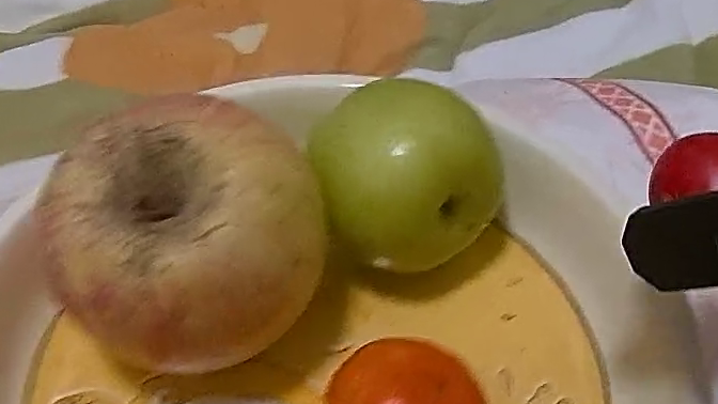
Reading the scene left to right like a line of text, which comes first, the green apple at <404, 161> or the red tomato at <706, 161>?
the green apple

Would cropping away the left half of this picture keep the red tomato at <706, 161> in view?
yes

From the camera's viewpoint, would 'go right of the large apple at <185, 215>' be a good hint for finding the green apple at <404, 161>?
yes

